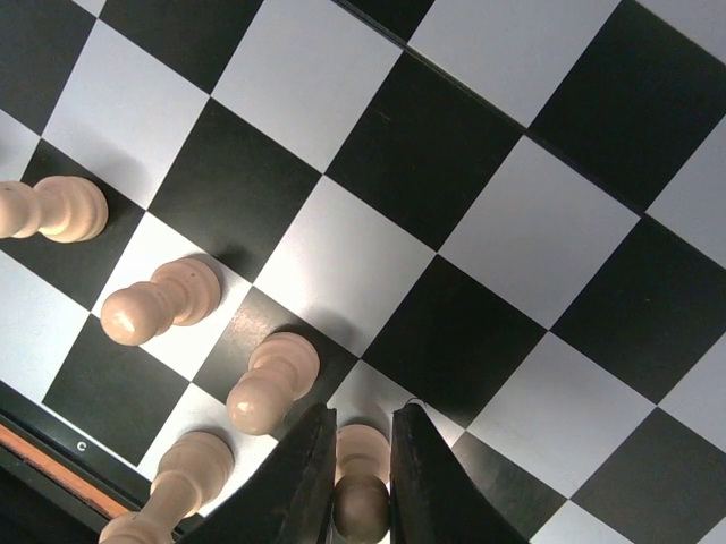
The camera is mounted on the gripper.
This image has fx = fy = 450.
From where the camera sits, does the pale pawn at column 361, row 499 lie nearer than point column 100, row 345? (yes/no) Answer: yes
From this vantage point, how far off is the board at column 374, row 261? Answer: ~0.104 metres
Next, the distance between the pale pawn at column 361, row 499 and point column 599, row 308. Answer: ~0.066 metres
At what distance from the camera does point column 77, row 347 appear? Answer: ~0.116 metres
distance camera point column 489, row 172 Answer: ~0.098 metres
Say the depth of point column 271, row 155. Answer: ~0.102 metres
